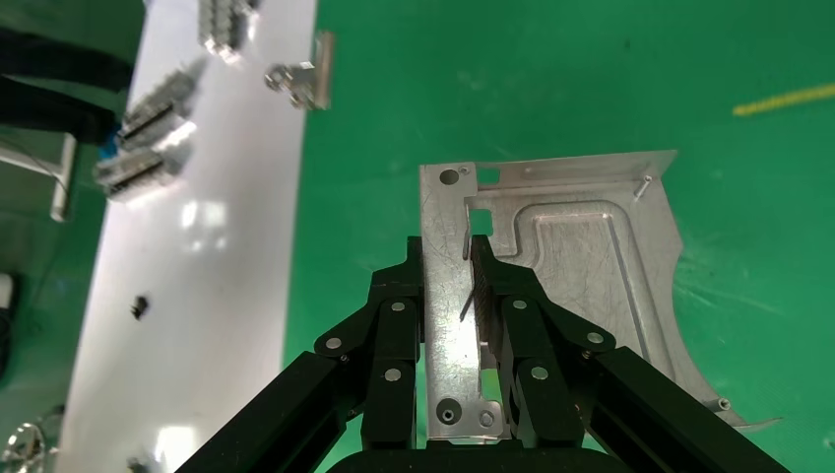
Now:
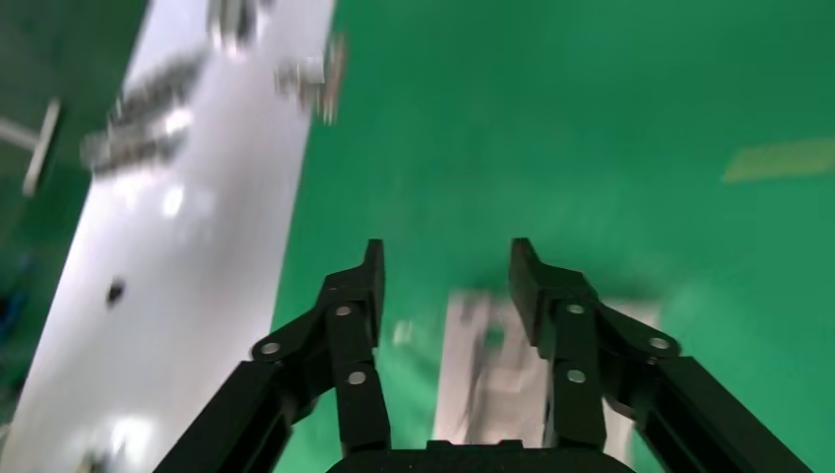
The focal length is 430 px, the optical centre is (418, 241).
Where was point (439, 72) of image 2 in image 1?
[431, 50]
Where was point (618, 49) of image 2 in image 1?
out of view
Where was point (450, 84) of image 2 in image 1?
[443, 61]
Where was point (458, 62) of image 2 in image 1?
[449, 38]
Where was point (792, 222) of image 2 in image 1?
out of view
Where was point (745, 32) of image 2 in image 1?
out of view
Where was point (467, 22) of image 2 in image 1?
out of view
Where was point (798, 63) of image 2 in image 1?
out of view
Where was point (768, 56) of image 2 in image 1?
out of view
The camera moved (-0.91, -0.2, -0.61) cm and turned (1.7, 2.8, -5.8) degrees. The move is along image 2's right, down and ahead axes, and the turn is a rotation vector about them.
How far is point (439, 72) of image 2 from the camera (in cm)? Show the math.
Match in image 1: (431, 50)
Lens distortion: small
Corrected for the turn = (431, 50) rotated by (-1.7, -2.8, 5.8) degrees = (428, 67)
Shift in x = 428 − 439 = -11 px
Pixels from centre = 428 − 418 = 10 px
Depth = (focal length × move right − pixels from centre × move ahead) ÷ shift = (430 × (-0.91) − 10 × (-0.61)) ÷ (-11) = (-391.3 − (-6.1)) ÷ (-11) = -385.2 ÷ (-11) = 35.0 cm
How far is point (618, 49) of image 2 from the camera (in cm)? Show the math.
Match in image 1: out of view, so can't triangulate
Depth ≈ 30.7 cm
